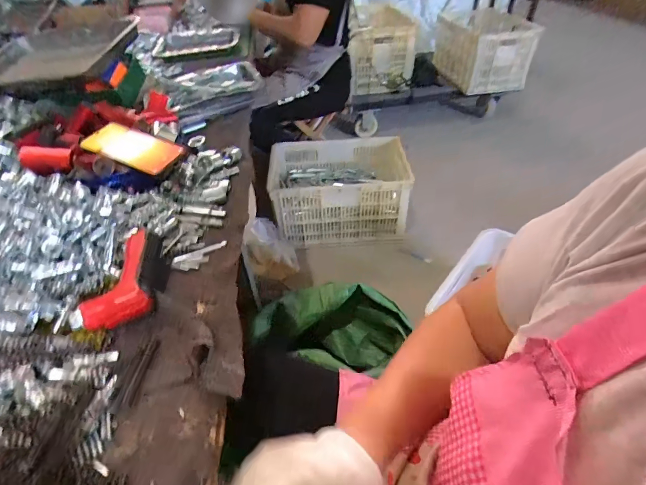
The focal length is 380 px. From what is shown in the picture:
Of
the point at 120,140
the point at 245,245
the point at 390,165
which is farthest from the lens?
the point at 390,165

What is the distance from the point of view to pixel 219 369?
0.376 m

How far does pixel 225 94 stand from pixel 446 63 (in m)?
1.408

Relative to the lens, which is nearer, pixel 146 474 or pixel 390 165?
pixel 146 474

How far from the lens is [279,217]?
1.315 meters

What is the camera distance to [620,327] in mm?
195

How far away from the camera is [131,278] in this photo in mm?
434

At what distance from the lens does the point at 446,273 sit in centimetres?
147.6

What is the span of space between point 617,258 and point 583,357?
0.192 feet

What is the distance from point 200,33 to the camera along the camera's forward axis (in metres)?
1.388

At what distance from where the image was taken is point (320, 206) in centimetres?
129.5

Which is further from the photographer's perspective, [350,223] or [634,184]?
[350,223]

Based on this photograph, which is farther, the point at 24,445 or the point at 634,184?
the point at 24,445

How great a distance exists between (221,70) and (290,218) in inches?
20.73

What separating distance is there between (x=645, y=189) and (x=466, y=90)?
2004 mm

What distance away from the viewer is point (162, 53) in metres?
1.235

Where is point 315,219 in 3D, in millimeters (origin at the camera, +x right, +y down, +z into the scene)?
(-26, -82, 1326)

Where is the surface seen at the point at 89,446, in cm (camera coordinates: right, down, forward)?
(-20.6, 18.0, 33.2)

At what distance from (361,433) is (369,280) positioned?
1163 mm

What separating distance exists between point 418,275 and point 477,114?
1.337 m

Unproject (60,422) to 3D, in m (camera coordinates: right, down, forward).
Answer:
(-0.237, 0.162, 0.339)

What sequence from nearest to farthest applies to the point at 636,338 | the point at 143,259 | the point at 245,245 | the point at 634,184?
the point at 636,338
the point at 634,184
the point at 143,259
the point at 245,245

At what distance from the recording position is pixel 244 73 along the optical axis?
94.6 cm
